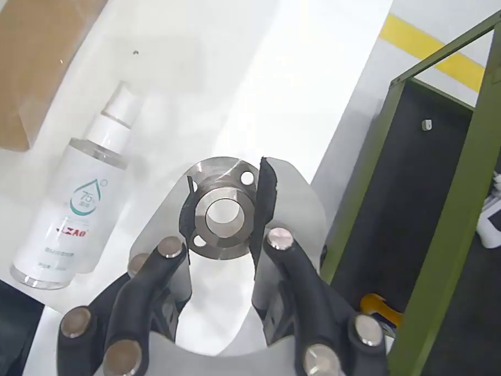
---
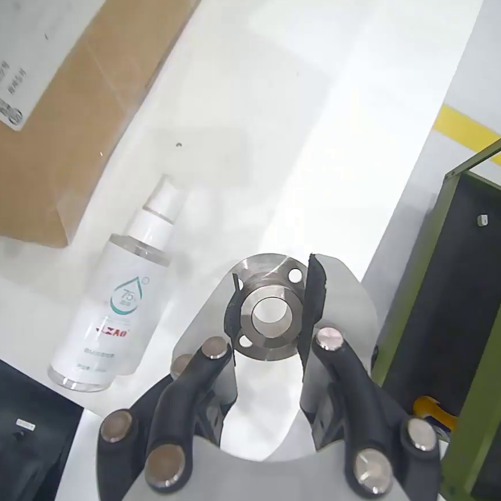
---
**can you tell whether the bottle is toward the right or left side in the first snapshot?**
Left.

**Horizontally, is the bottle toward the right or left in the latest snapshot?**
Left.

